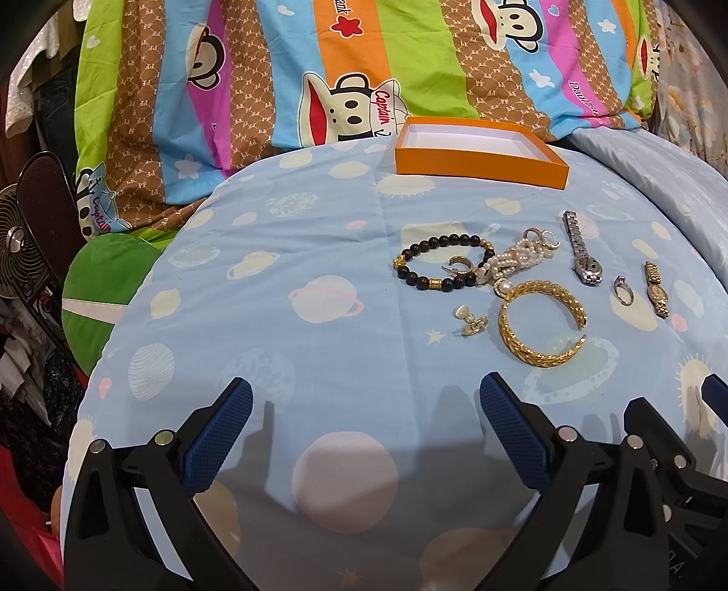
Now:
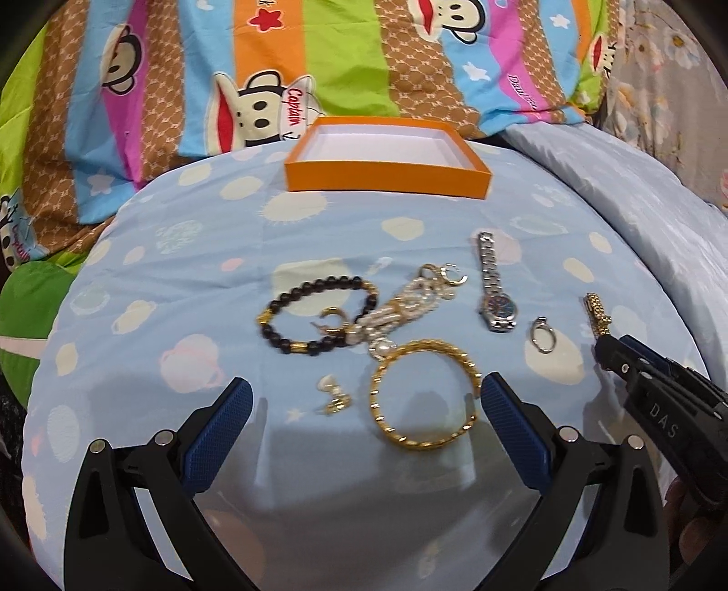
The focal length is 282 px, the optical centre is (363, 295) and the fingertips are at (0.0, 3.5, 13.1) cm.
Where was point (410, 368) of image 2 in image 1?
[526, 304]
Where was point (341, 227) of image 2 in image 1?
[452, 201]
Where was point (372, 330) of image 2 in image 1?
[497, 271]
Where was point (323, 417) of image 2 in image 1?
[461, 338]
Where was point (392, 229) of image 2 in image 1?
[495, 205]
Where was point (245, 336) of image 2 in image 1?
[381, 276]
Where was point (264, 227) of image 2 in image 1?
[381, 198]
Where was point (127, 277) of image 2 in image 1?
[239, 235]
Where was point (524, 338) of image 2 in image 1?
[609, 292]
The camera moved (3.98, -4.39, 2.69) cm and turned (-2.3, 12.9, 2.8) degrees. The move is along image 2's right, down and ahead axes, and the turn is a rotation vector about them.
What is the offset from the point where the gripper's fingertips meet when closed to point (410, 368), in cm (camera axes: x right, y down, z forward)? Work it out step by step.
In image 1: (526, 304)
Lens distortion: noticeable, but triangulation still works here
Corrected for the turn = (526, 304) rotated by (2.3, -12.9, -2.8) degrees = (450, 287)
Disparity in y = 287 − 368 = -81 px
Pixels from centre = 287 − 295 = -8 px
Depth = (focal length × move down − pixels from centre × move ahead) ÷ disparity = (282 × (-4.39) − (-8) × 2.69) ÷ (-81) = (-1237.98 − (-21.52)) ÷ (-81) = -1216.46 ÷ (-81) = 15.0 cm
Right of the camera ≈ 2.6 cm
Down from the camera ≈ 4.1 cm
Offset = (right, down, depth) − fingertips = (2.6, 4.1, 15.0) − (0.0, 3.5, 13.1) = (2.6, 0.6, 1.9) cm
Between the fingers? no
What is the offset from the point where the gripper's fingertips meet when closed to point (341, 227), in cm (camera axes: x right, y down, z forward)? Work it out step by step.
In image 1: (452, 201)
Lens distortion: too large to triangulate
Depth ≈ 22.3 cm
Right of the camera = (x − centre x) × depth ÷ focal length = (341 − 363) × 22.3 ÷ 282 = -1.7 cm
Down from the camera = (y − centre y) × depth ÷ focal length = (227 − 295) × 22.3 ÷ 282 = -5.4 cm
Offset = (right, down, depth) − fingertips = (-1.7, -5.4, 22.3) − (0.0, 3.5, 13.1) = (-1.7, -8.9, 9.2) cm
Between the fingers? no
